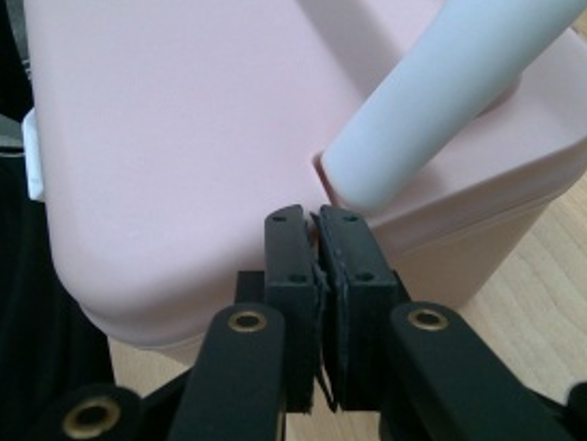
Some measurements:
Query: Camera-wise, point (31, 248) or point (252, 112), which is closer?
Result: point (252, 112)
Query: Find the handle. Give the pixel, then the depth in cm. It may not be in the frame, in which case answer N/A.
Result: (463, 72), 7cm
